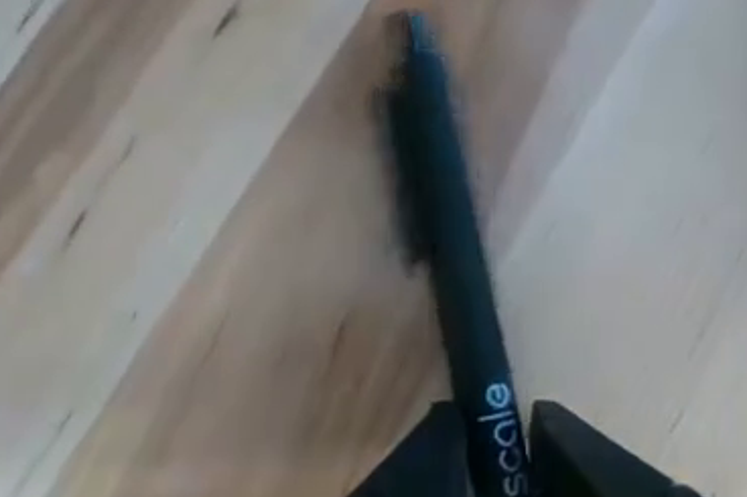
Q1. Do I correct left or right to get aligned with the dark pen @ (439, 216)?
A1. That's left.

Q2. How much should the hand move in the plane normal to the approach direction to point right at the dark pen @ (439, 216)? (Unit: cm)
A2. Go 1.1 cm left and 3.3 cm up.

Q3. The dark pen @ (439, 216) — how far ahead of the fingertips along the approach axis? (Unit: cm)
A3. Approx. 1.1 cm.

